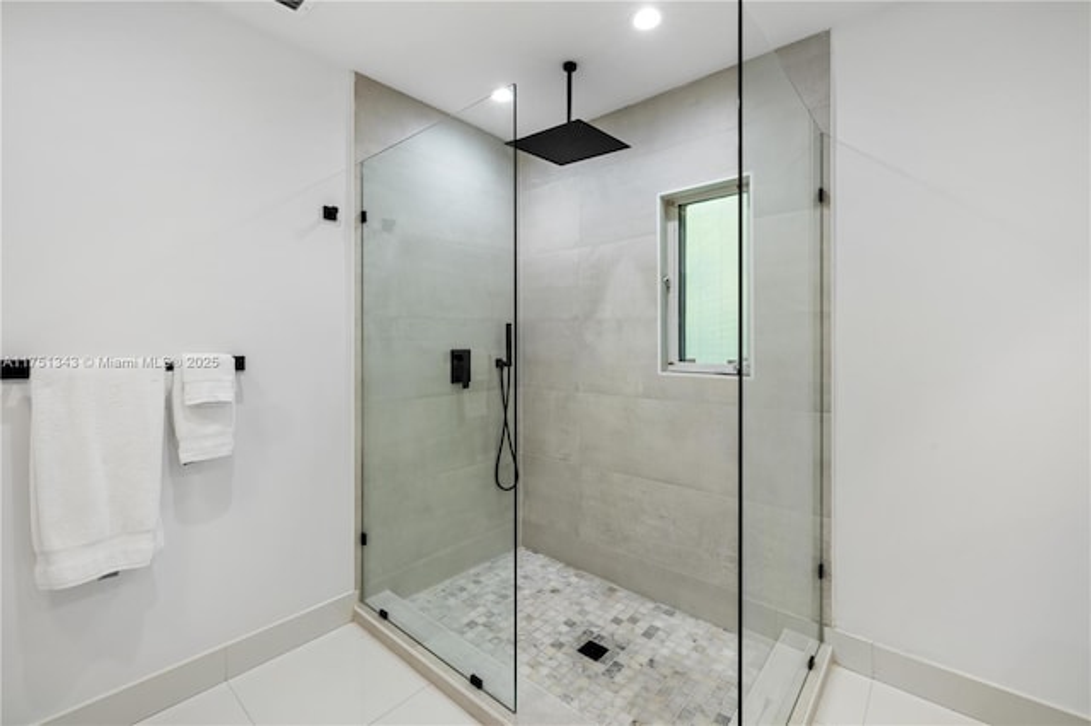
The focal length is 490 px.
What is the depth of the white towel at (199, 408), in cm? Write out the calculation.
Endpoints: (203, 353), (203, 462)
Physical span ≈ 38.2 cm
Apparent span = 462 - 353 = 109 px
Distance = focal length × physical span / apparent span = 490 × 38.2 / 109 = 171.7 cm
